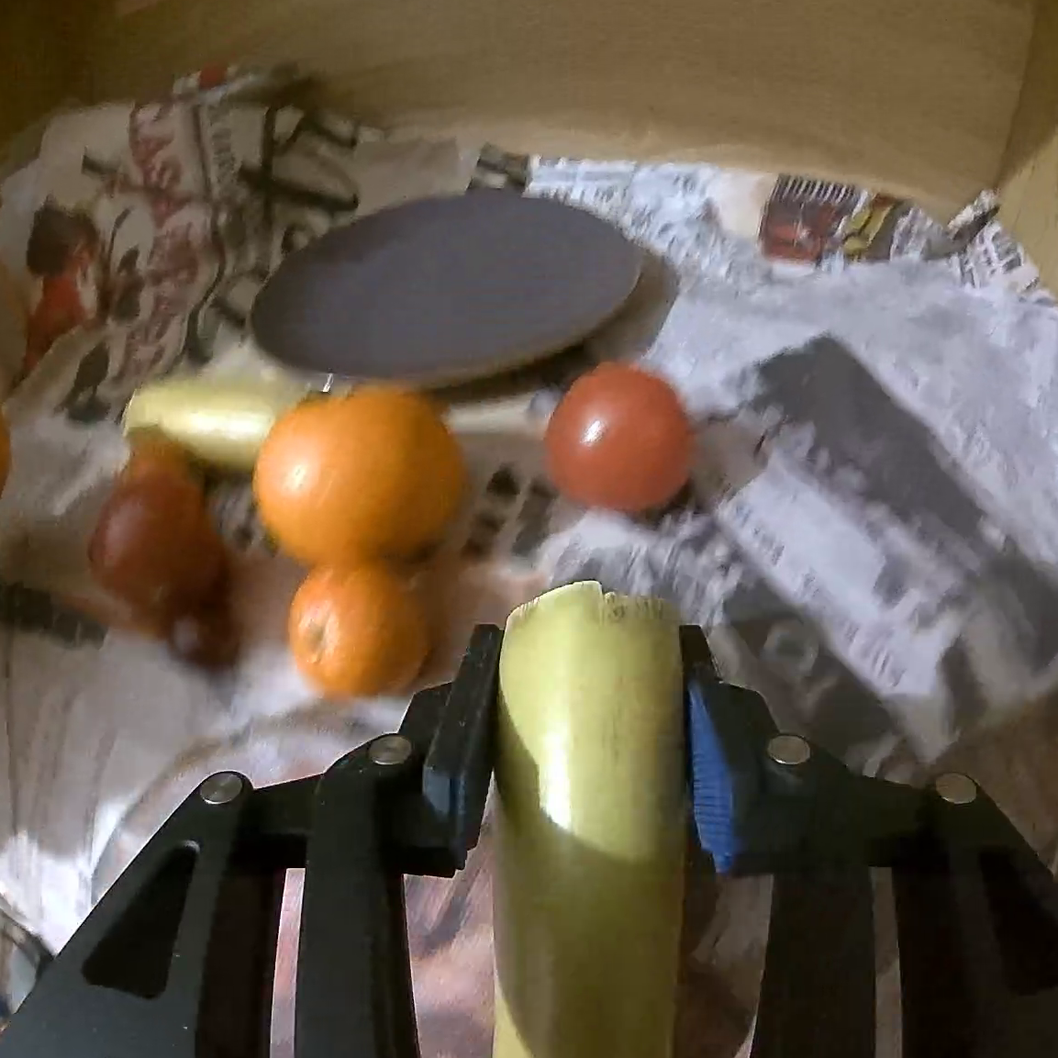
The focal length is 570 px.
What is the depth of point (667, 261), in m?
0.302
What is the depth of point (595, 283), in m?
0.251
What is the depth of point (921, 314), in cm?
27.6
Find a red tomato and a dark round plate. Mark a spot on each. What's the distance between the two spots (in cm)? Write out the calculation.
Red tomato: pixel (621, 442), depth: about 16.0 cm
Dark round plate: pixel (442, 289), depth: about 26.6 cm
Gap across the image: about 12.2 cm
Depth gap = 26.6 - 16.0 = 10.6 cm
Total distance = sqrt(gap across the image^2 + depth gap^2) = sqrt(12.2^2 + 10.6^2) = 16.2 cm
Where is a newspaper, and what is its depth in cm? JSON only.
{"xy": [927, 538], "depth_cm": 17.2}
